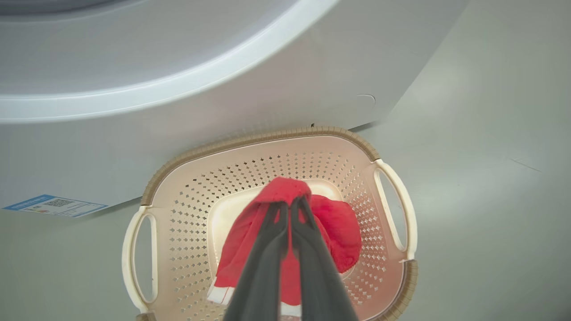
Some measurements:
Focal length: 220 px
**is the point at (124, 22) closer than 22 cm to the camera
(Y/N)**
Y

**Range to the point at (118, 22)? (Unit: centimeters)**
14.1 cm.

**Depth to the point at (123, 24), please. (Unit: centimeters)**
14.3 cm or so.

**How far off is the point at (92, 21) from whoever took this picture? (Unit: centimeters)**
The camera is 13.7 cm from the point at (92, 21).

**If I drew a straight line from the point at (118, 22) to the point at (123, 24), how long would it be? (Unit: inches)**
They're about 0.1 in apart.

